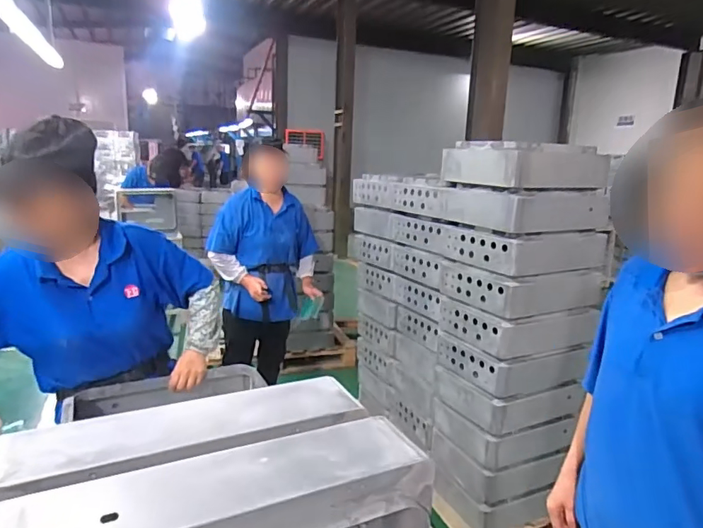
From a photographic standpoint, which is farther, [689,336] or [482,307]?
[482,307]

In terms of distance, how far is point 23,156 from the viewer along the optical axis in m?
1.038

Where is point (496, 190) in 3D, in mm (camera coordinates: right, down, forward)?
(454, -229, 1555)

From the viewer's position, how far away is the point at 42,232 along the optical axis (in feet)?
3.641

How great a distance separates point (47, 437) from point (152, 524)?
0.647ft

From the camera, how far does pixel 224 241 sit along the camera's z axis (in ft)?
7.182

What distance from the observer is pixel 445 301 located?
1810 millimetres

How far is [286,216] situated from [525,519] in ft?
5.060

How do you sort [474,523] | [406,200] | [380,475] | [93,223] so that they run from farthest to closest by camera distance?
[406,200] → [474,523] → [93,223] → [380,475]

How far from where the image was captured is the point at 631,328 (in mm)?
853

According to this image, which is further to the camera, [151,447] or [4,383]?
[4,383]

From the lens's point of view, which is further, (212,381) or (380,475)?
(212,381)

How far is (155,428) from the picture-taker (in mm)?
618

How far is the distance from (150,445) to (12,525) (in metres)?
0.157

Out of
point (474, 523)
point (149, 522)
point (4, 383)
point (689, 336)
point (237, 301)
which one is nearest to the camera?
point (149, 522)

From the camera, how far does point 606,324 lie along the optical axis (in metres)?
0.961

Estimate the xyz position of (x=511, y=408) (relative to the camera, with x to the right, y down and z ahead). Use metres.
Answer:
(0.518, 0.465, 1.608)

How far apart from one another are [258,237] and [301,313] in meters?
0.412

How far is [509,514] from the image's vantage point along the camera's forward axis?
69.13 inches

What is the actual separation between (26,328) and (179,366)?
1.140 ft

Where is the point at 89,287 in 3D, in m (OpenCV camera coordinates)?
(-0.599, 0.054, 1.137)

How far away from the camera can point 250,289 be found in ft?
7.282

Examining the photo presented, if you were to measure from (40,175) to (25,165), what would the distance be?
3.3 centimetres
